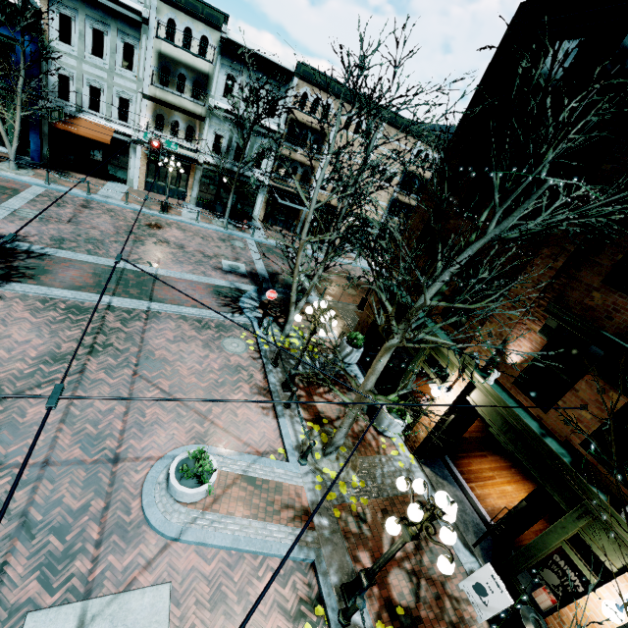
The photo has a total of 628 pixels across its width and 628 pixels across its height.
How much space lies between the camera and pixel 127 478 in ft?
23.1

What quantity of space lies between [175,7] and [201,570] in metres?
27.6

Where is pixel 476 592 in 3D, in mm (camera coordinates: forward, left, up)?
(7184, -3715, -6364)

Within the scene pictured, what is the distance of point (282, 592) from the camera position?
6312 mm

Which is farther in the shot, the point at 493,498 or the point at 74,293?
the point at 74,293

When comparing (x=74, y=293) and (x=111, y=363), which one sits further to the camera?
(x=74, y=293)

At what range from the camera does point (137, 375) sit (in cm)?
948

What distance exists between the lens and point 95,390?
8570mm

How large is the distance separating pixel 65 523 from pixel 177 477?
6.59 ft

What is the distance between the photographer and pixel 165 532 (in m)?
6.32

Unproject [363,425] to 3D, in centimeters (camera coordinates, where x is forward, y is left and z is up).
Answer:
(1100, -174, -390)

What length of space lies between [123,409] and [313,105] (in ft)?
81.9

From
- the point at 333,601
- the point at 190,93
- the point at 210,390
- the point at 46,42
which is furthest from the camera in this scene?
the point at 190,93

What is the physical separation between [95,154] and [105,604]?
27.2m

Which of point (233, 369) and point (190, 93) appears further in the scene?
point (190, 93)

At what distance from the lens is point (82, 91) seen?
19938mm

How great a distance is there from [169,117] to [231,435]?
22935 millimetres

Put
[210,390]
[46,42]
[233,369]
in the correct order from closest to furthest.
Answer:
[210,390] → [233,369] → [46,42]

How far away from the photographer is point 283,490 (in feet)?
26.2

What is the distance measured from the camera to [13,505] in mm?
5941

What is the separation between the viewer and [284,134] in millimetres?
24578

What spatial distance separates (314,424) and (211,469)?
12.4ft

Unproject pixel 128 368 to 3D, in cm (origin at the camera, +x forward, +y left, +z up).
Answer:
(956, 566, -166)
